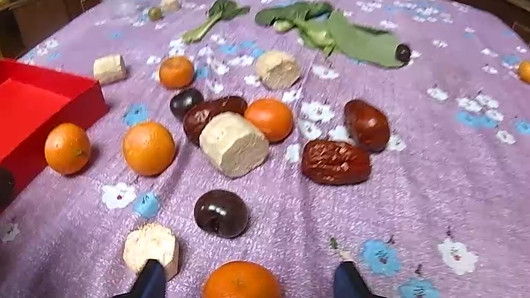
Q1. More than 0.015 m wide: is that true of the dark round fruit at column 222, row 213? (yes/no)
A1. Yes.

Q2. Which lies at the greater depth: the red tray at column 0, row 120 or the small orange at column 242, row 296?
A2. The red tray.

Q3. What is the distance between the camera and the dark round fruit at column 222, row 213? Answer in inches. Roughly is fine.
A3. 6 in.

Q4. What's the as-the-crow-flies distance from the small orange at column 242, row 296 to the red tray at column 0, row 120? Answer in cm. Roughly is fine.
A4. 33 cm.

